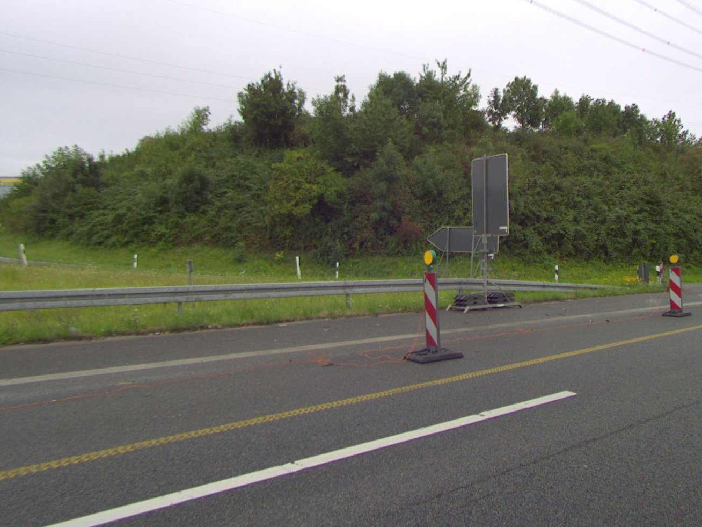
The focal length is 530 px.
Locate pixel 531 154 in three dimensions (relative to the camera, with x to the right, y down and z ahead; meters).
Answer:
(14.98, -8.68, 43.13)

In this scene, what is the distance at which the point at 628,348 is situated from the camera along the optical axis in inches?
323

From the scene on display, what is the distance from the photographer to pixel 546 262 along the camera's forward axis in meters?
32.6

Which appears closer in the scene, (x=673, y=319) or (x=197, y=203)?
(x=673, y=319)

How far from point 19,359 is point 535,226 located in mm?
31567

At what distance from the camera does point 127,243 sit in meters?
37.4

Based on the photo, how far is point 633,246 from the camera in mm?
35715

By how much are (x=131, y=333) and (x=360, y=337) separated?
3961mm

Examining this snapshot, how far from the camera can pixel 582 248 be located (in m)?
34.2

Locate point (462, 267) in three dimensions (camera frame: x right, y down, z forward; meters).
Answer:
(6.75, 0.24, 31.75)

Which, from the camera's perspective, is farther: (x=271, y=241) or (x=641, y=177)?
(x=641, y=177)

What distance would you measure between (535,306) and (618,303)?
3.06 m

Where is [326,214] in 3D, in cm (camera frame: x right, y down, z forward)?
(-162, -315, 3520)

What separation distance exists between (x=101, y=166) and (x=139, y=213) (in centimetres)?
1118

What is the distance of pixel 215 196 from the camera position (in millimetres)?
38890

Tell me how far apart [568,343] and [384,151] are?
3034 centimetres

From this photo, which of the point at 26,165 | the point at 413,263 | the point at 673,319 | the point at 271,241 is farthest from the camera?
the point at 26,165

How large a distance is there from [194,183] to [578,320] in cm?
3042

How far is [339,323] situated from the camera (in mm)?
10808

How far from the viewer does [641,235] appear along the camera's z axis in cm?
3569

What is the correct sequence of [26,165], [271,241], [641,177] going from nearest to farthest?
1. [271,241]
2. [641,177]
3. [26,165]

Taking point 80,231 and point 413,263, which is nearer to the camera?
point 413,263

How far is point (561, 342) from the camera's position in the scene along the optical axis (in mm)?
8626
